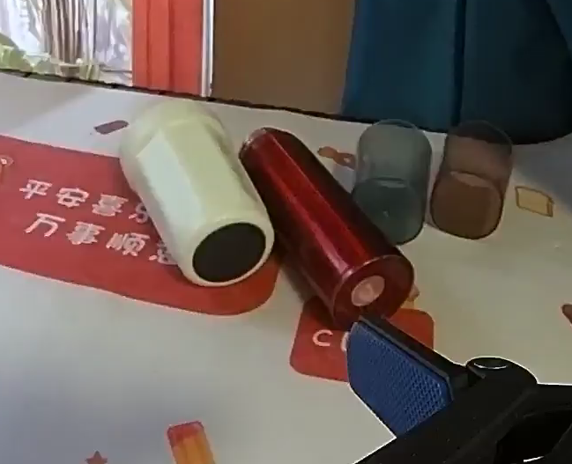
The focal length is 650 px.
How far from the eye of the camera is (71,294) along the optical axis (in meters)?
0.445

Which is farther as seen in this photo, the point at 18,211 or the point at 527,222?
the point at 527,222

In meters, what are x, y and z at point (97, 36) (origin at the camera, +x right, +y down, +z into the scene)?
(-0.272, -0.288, 0.909)

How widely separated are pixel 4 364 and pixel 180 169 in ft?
0.593

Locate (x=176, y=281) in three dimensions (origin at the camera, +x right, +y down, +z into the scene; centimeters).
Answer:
(-7.8, 3.6, 47.0)

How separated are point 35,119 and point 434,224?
1.361 ft

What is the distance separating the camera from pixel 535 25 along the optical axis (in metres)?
0.576

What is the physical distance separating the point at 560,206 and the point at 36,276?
18.38 inches

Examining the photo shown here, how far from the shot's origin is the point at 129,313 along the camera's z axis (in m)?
0.438

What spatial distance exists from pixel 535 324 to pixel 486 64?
0.288 meters

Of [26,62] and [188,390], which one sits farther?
[26,62]

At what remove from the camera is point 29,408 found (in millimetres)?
361

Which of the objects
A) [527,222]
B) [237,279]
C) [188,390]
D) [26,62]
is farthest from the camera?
[26,62]

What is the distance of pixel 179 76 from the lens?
3.110ft

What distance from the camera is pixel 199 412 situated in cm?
37.8

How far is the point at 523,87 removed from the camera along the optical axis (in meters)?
0.637

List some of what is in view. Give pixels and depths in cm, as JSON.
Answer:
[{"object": "red metallic tumbler", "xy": [328, 223], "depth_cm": 45.5}, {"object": "brown cup", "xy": [471, 179], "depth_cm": 51.5}, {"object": "red bear panel", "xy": [24, 221], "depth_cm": 50.7}, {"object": "table", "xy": [33, 344], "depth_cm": 40.3}, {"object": "teal-grey cup", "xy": [391, 179], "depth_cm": 50.0}, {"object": "large cream cup", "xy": [196, 192], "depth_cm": 44.4}]

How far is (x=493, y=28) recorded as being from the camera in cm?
59.6
